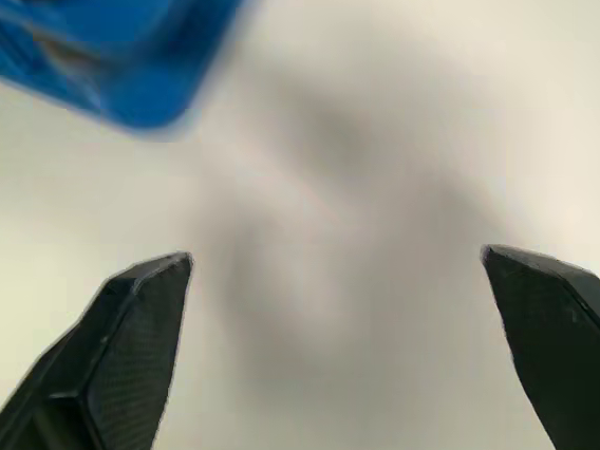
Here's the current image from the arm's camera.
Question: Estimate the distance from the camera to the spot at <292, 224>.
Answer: 0.140 m

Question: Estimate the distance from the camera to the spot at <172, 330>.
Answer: 0.088 m

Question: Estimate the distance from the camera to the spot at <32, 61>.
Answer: 0.137 m

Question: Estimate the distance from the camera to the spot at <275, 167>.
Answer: 0.145 m

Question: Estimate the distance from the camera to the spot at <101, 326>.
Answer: 0.064 m

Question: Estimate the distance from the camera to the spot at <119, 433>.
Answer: 0.064 m

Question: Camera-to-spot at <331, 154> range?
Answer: 0.148 m

